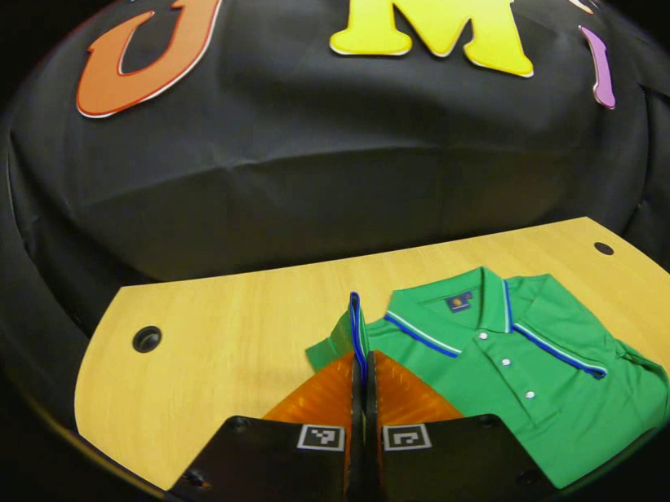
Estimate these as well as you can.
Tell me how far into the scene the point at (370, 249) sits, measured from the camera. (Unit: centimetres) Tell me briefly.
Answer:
The point at (370, 249) appears at a camera distance of 41.0 centimetres.
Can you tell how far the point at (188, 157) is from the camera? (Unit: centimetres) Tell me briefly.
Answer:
The camera is separated from the point at (188, 157) by 28.8 centimetres.
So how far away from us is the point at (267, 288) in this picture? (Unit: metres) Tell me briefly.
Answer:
From where the picture was taken, the point at (267, 288) is about 0.352 metres away.
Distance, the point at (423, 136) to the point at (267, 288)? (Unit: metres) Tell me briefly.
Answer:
Straight-line distance, the point at (423, 136) to the point at (267, 288): 0.319 metres.
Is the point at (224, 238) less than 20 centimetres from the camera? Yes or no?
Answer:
no
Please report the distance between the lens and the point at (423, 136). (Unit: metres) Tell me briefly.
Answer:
Measured from the camera, the point at (423, 136) is 0.306 metres away.
